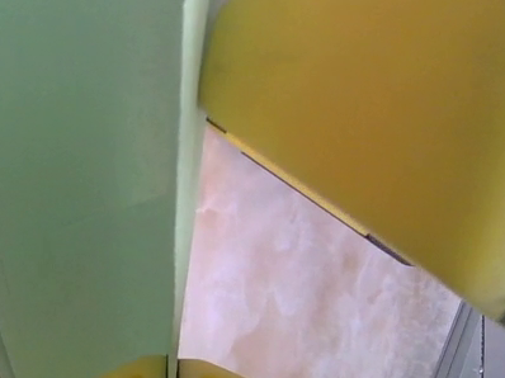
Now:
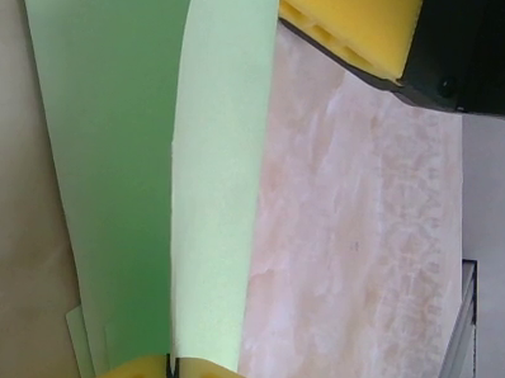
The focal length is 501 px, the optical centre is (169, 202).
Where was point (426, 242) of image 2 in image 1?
hidden
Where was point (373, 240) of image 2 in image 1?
hidden
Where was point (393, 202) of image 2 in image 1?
hidden
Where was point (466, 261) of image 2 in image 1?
hidden
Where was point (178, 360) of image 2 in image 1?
on the gripper
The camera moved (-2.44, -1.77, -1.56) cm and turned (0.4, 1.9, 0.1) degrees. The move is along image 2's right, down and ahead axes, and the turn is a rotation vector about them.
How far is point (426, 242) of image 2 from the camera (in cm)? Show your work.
Same point in image 1: hidden, so can't triangulate
Depth ≈ 34.4 cm
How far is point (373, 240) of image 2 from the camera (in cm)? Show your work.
Same point in image 1: hidden, so can't triangulate
Depth ≈ 24.5 cm
